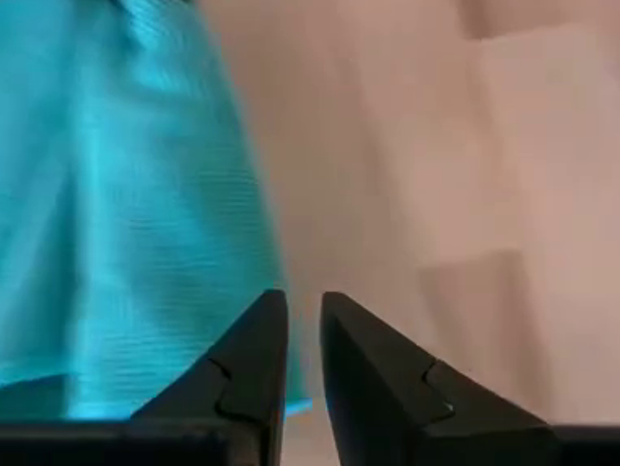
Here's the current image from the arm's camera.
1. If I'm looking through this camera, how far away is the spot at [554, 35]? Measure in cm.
Maybe 18.0 cm.
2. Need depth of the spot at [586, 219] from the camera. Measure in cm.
I'd estimate 16.6 cm.
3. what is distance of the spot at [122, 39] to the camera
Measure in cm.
15.3 cm, roughly.
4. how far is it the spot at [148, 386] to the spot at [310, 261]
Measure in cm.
5.7 cm or so.
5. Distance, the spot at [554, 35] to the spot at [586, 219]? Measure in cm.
Around 6.3 cm, point to point.
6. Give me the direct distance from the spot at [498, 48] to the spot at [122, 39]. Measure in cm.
roughly 12.0 cm
